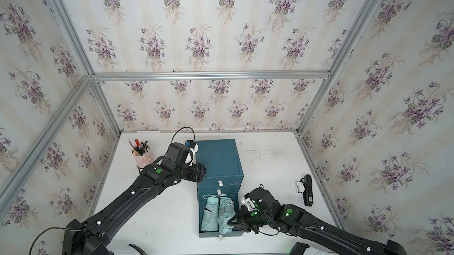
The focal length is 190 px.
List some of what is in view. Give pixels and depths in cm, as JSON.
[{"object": "black stapler device", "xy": [308, 195], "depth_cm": 91.4}]
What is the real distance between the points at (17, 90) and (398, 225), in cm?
136.9
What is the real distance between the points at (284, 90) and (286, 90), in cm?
1.1
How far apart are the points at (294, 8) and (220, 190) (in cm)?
81.6
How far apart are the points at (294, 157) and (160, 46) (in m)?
0.925
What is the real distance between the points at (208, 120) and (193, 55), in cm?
40.5
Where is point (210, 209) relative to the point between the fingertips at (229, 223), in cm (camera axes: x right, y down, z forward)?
-7.1, -2.6, 10.4
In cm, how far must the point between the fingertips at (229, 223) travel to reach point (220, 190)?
14.1
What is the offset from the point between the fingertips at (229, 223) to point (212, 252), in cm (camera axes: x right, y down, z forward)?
-6.3, 12.6, 2.5
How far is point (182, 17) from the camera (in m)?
0.802
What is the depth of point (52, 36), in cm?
73.7
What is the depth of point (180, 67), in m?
0.967
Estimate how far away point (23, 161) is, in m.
0.599
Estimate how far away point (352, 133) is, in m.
0.883
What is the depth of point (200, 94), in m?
1.085
